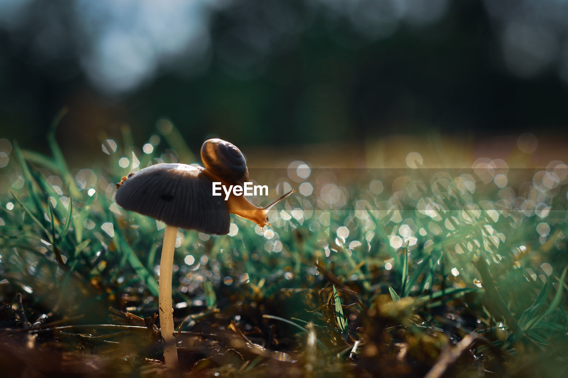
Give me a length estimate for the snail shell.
0.015m.
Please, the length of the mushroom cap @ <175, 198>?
0.028m.
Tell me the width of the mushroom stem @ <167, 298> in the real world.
0.003m.
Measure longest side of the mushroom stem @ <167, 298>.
0.037m.
